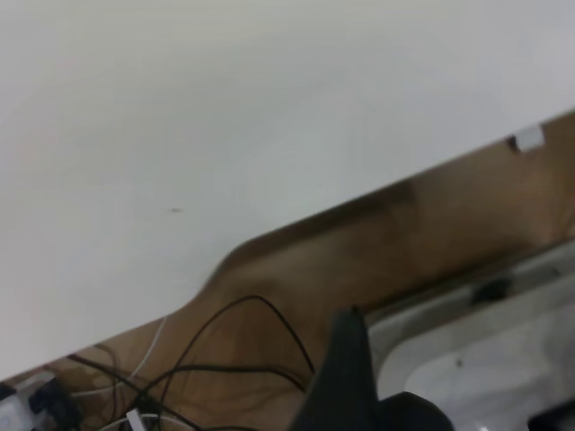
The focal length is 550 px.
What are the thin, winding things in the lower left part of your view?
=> They are black and white cables.
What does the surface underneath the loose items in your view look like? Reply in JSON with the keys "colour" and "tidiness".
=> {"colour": "brown", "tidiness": "cluttered"}
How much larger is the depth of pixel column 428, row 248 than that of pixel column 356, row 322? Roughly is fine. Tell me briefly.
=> Something like 0.29m.
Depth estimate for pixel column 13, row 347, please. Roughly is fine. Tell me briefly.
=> Around 0.32m.
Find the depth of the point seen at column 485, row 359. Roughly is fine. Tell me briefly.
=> Roughly 0.38m.
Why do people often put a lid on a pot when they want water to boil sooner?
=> A lid keeps heat and steam from escaping, so the water warms up faster.
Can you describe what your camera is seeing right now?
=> A large, smooth white surface fills the upper left of a slightly blurry view, with a brown surface, black and white cables, and some pale and dark objects beyond its edge.
